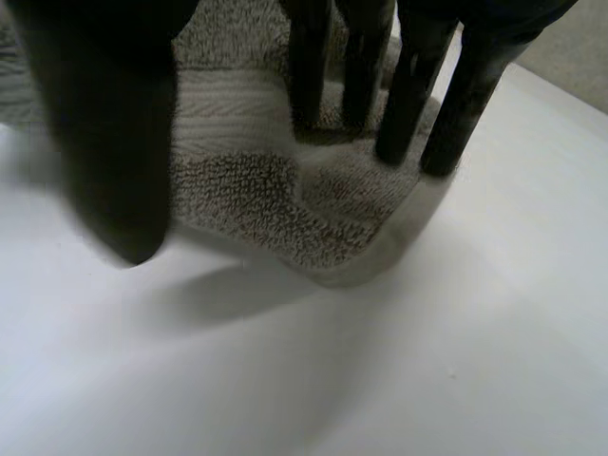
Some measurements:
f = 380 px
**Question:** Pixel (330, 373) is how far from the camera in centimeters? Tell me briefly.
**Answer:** About 15.0 centimetres.

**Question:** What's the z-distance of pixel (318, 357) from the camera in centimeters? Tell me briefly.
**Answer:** Maybe 15.4 centimetres.

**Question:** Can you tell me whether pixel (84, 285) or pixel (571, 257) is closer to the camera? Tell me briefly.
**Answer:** Should be pixel (84, 285).

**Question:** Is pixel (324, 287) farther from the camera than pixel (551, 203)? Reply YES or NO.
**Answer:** NO

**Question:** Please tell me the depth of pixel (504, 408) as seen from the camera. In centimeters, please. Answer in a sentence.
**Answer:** It's about 15.0 centimetres away.

